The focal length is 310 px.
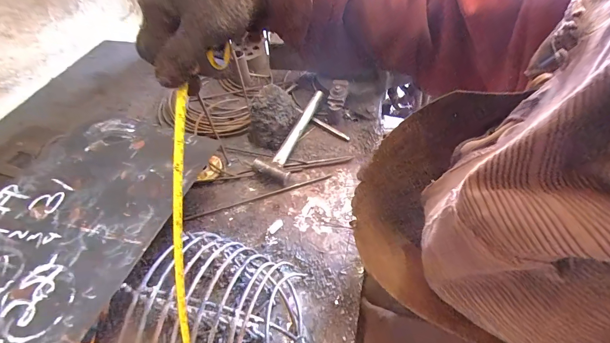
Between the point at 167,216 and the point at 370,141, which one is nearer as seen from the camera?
the point at 167,216

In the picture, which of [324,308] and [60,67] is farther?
[60,67]

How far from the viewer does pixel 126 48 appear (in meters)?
0.88

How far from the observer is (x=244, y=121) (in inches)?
27.28

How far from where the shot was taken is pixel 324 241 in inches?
20.14

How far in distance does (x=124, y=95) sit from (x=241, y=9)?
0.66m

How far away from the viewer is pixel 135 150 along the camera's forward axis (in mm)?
517

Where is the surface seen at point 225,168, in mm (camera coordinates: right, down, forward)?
(-160, -6, 615)

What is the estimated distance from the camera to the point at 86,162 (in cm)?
49.2

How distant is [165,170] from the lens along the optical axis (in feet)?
1.62

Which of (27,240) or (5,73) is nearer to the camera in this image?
(27,240)

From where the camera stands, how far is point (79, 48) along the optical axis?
897mm

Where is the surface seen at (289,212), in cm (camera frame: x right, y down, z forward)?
(-2.7, 7.4, 55.2)

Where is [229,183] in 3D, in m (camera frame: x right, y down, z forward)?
(-0.146, 0.022, 0.595)

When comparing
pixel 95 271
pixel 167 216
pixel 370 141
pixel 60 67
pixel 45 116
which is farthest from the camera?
pixel 60 67

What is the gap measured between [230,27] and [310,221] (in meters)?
0.35

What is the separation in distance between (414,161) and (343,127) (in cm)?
40.4

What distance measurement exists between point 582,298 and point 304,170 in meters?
0.52

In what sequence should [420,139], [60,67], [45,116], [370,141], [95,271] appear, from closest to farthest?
[420,139]
[95,271]
[370,141]
[45,116]
[60,67]

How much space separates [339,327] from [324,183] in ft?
0.84

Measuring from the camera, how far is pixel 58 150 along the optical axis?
50.5 cm

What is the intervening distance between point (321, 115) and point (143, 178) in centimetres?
39.4

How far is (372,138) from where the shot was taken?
2.056 ft
